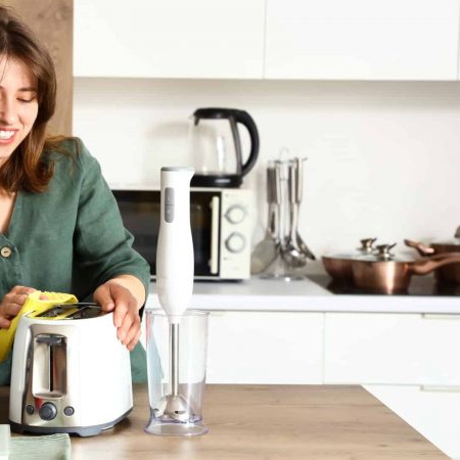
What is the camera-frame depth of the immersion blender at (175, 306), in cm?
136.5
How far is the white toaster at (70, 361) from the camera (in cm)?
133.7
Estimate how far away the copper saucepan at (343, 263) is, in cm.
298.8
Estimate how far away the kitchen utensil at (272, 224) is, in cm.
320.7
